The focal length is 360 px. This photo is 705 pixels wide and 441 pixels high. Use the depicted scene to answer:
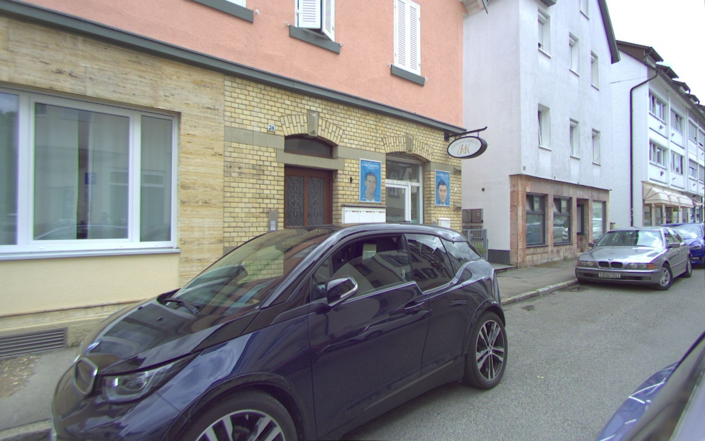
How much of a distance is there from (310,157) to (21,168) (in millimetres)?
4083

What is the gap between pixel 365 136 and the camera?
7.65 m

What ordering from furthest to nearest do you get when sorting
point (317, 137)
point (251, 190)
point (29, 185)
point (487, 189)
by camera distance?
point (487, 189)
point (317, 137)
point (251, 190)
point (29, 185)

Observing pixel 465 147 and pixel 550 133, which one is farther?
pixel 550 133

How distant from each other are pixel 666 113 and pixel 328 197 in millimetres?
26435

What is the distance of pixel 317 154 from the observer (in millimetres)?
7091

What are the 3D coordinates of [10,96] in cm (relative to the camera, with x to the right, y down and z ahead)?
(-423, -145, 457)

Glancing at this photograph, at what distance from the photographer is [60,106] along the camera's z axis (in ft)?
15.9

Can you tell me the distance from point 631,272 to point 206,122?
31.0ft

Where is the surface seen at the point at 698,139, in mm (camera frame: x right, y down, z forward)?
(26429, -5590, 27487)

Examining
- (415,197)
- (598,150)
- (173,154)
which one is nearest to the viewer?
(173,154)

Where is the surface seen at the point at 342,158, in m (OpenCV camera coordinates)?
(-0.11, -1.10, 7.28)

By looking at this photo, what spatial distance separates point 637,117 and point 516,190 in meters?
14.4

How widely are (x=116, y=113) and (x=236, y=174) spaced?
181cm

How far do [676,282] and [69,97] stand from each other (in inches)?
497

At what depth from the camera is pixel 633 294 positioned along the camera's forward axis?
773 centimetres

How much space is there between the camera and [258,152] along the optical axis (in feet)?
20.3

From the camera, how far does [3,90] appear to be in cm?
442

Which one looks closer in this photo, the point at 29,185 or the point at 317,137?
the point at 29,185

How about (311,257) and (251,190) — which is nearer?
(311,257)

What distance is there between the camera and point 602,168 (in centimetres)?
1583

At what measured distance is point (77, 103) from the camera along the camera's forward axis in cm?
484

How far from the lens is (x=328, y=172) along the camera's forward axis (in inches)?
289
